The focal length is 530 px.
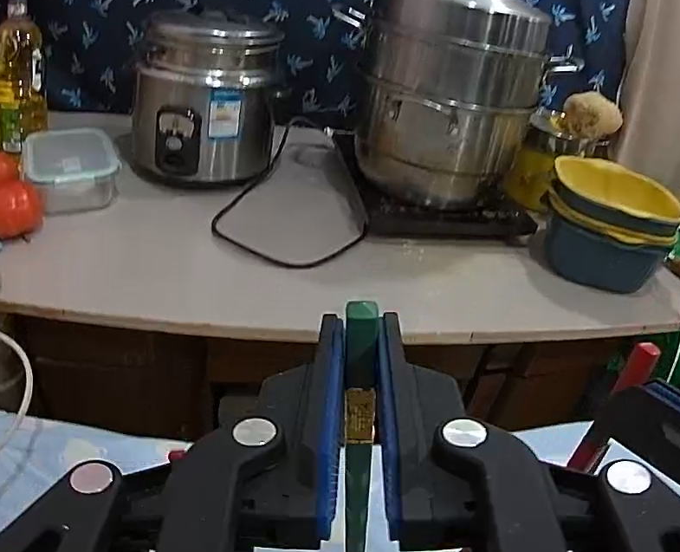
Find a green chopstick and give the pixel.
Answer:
(357, 512)

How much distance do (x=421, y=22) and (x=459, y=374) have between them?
0.55m

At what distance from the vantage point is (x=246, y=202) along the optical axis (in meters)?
0.81

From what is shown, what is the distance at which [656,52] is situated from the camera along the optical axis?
0.86 meters

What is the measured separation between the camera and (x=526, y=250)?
2.684 feet

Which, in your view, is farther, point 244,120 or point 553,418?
point 553,418

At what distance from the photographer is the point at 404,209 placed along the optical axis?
778mm

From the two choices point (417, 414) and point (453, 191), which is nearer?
point (417, 414)

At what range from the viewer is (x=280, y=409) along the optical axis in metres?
0.10

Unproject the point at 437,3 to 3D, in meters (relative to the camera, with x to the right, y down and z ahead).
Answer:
(0.127, -0.352, 0.622)

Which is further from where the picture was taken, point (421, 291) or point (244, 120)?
point (244, 120)

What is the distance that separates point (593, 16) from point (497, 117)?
18.31 inches

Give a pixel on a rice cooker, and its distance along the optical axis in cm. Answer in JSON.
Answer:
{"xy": [204, 105], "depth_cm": 72.6}

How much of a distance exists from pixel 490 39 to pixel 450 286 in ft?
1.09

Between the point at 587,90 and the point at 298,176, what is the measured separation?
618 mm

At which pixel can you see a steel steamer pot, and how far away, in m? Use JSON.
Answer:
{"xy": [455, 87], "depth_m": 0.670}

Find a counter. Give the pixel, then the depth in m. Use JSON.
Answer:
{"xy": [269, 276], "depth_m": 0.662}

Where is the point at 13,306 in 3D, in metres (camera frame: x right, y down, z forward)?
(-0.372, 0.048, 0.528)

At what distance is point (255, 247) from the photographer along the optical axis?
2.333ft

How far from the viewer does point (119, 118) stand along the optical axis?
1.02m

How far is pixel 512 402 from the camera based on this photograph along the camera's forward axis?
2.979 feet
